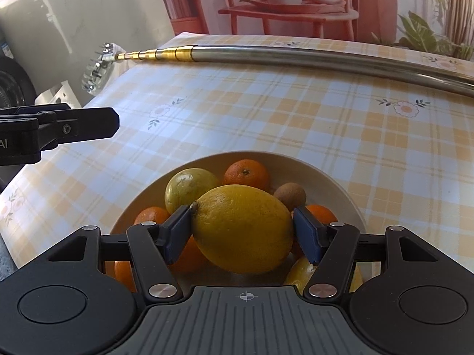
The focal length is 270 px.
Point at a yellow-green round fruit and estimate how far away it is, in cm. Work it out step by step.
Position in the image: (192, 183)
Edges: (164, 201), (209, 171)
Size in the image = sqrt((209 - 164)**2 + (201 - 171)**2) = 54 px
Real size ~ 4.2 cm
Depth = focal length * real size / size in the image = 270 * 4.2 / 54 = 21.0 cm
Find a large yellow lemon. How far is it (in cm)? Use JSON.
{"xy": [240, 225], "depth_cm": 11.4}
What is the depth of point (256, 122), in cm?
30.4
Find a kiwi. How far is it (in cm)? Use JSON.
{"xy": [291, 194], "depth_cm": 19.3}
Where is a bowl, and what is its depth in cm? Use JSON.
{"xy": [323, 191], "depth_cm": 19.7}
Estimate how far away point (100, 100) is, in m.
0.448
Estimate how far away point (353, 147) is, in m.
0.249
